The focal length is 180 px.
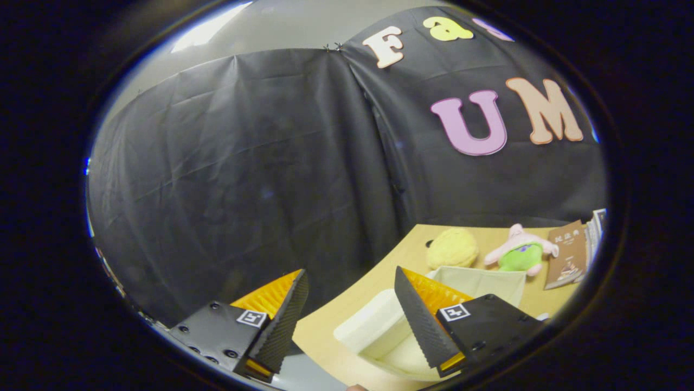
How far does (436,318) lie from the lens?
2.40 inches

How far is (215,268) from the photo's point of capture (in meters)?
0.507

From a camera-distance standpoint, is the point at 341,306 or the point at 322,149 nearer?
the point at 341,306

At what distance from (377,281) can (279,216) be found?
47.0cm

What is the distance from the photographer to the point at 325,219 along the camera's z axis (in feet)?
2.575

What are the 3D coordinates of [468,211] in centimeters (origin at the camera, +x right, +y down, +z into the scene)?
(59.6, 5.3, 77.2)

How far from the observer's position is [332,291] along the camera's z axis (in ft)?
2.578

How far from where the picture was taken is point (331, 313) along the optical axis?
1.573 ft

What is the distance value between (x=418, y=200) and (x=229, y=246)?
3.188 feet

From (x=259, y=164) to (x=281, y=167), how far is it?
91 mm

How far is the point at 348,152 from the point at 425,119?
0.446m

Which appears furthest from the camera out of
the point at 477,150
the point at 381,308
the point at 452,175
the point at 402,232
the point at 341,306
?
the point at 402,232

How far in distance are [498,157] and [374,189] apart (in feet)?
2.136

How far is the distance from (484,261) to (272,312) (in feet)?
1.922

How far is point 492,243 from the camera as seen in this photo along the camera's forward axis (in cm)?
48.4

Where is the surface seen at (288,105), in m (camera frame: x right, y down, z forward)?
(-0.293, -0.517, 0.678)

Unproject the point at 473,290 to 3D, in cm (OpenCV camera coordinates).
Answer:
(27.0, 22.4, 27.6)

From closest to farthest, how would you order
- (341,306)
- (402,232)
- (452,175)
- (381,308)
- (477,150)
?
(381,308)
(341,306)
(477,150)
(452,175)
(402,232)

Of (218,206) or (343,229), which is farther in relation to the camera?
(343,229)

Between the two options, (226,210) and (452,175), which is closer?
(226,210)

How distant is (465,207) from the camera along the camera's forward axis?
777 mm

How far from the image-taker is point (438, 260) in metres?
0.471

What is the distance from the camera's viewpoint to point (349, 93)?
0.842 meters
